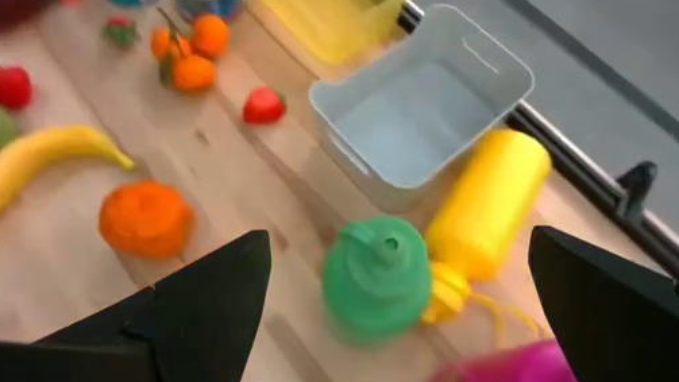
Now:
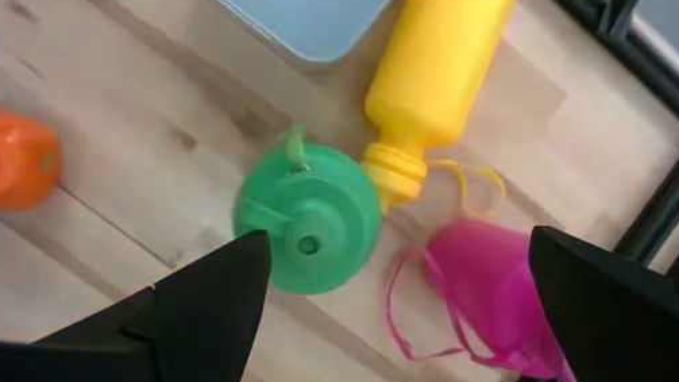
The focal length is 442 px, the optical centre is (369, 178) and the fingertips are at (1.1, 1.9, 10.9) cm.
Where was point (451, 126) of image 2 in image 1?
[493, 258]
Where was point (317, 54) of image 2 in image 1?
[400, 183]
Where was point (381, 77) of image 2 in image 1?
[441, 214]
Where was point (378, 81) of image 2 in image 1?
[439, 217]
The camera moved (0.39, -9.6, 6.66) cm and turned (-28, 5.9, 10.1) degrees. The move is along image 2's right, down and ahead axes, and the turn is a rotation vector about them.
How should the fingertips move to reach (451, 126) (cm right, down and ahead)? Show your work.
In image 1: (493, 258)
Lens distortion: small
Without the rotation = (493, 258) rotated by (28, -5.9, -10.1) degrees = (441, 18)
Shift in y = 18 - 126 = -108 px
Pixels from centre = 18 - 178 = -160 px
Depth = (focal length · move down - pixels from centre · move ahead) / shift = (442 · (-9.6) - (-160) · 6.66) / (-108) = (-4243.2 - (-1065.6)) / (-108) = -3177.6 / (-108) = 29.4 cm
Right of the camera = (x - centre x) · depth / focal length = (451 - 369) · 29.4 / 442 = 5.5 cm
Down from the camera = (y - centre y) · depth / focal length = (126 - 178) · 29.4 / 442 = -3.5 cm
Offset = (right, down, depth) - fingertips = (5.5, -3.5, 29.4) - (1.1, 1.9, 10.9) = (4.4, -5.4, 18.5) cm
Is that point where the fingertips would close? no
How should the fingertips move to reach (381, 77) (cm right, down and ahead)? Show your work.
In image 1: (441, 214)
Lens distortion: small
Without the rotation = (441, 214) rotated by (28, -5.9, -10.1) degrees = (384, -22)
Shift in y = -22 - 77 = -99 px
Pixels from centre = -22 - 178 = -200 px
Depth = (focal length · move down - pixels from centre · move ahead) / shift = (442 · (-9.6) - (-200) · 6.66) / (-99) = (-4243.2 - (-1332)) / (-99) = -2911.2 / (-99) = 29.4 cm
Right of the camera = (x - centre x) · depth / focal length = (381 - 369) · 29.4 / 442 = 0.8 cm
Down from the camera = (y - centre y) · depth / focal length = (77 - 178) · 29.4 / 442 = -6.7 cm
Offset = (right, down, depth) - fingertips = (0.8, -6.7, 29.4) - (1.1, 1.9, 10.9) = (-0.3, -8.6, 18.5) cm
Is that point where the fingertips would close? no
